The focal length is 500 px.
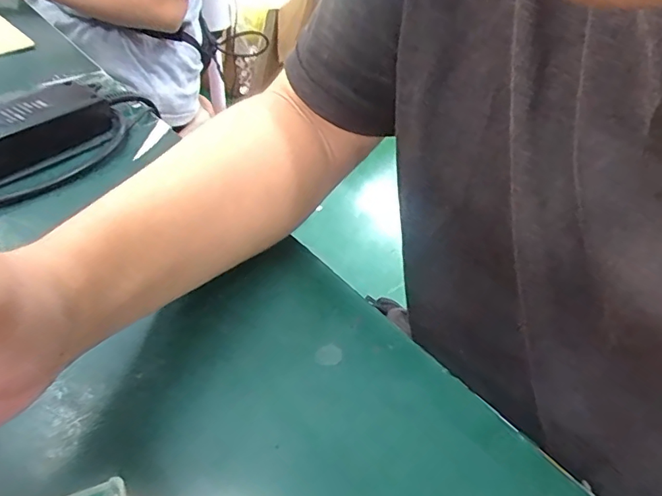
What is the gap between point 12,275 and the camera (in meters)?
0.140

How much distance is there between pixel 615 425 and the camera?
0.233 metres

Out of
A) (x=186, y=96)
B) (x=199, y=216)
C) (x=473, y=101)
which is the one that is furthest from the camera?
(x=186, y=96)

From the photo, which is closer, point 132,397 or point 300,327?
point 132,397

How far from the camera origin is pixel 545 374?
0.851 ft

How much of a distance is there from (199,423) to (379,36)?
0.226m

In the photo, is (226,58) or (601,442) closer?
(601,442)

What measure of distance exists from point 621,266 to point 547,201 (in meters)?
0.048

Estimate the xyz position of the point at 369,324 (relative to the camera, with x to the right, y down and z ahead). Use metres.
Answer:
(0.022, 0.043, 0.281)

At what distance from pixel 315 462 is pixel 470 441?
72 millimetres

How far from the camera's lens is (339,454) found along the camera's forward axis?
0.734 ft

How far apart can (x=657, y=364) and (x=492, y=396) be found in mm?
112

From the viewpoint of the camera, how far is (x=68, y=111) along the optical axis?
392 mm

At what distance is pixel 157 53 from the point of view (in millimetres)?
784

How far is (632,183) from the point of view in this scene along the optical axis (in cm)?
19.7

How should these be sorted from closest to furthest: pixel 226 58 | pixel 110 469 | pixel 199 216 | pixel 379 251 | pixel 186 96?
pixel 110 469, pixel 199 216, pixel 379 251, pixel 186 96, pixel 226 58

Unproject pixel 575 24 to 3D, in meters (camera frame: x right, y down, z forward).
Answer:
(0.103, -0.095, 0.216)

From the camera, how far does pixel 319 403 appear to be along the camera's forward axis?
0.798 ft

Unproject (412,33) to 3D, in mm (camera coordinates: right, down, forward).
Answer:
(43, -113, 266)

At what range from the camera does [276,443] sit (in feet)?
0.744

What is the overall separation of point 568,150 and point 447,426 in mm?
139

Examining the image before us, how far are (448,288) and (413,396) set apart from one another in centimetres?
8.8

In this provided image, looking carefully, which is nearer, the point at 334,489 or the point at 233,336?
the point at 334,489
